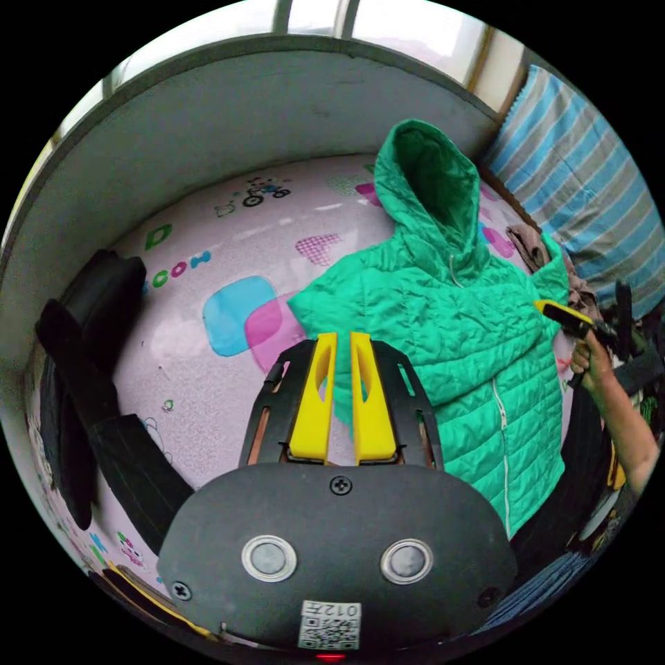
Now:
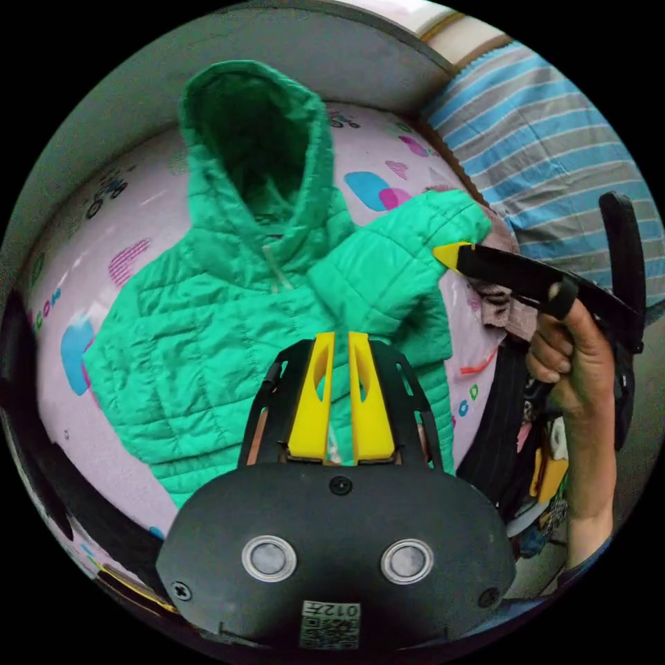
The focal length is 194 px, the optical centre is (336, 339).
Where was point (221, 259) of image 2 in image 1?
[430, 258]
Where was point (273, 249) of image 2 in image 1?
[456, 258]
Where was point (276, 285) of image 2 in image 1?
[456, 284]
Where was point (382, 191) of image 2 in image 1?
[483, 230]
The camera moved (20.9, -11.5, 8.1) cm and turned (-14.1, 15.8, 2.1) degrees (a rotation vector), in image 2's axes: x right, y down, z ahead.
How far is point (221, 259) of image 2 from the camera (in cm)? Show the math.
Same point in image 1: (430, 258)
Lens distortion: too large to triangulate
Depth by eye ≈ 19.7 cm
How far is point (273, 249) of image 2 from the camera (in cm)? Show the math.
Same point in image 1: (456, 258)
Lens distortion: too large to triangulate
Depth by eye ≈ 21.9 cm
